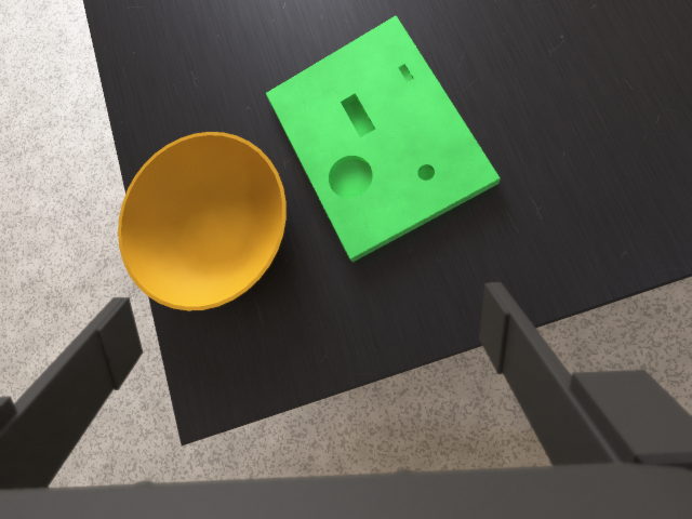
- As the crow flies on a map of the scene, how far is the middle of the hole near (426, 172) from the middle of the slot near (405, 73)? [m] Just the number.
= 0.088
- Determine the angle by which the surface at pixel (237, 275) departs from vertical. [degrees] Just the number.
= 55
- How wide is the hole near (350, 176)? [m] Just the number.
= 0.036
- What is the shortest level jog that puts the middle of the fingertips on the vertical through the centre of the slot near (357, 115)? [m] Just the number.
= 0.178
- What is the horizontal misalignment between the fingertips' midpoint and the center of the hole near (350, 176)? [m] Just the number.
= 0.128
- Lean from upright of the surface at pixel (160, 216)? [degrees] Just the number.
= 51
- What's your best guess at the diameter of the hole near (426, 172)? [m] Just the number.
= 0.013
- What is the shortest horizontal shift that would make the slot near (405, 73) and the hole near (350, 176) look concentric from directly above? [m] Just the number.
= 0.097
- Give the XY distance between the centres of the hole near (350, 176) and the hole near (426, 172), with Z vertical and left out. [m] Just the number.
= 0.060
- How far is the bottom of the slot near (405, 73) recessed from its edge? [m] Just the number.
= 0.004
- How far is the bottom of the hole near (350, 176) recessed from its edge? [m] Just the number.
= 0.008
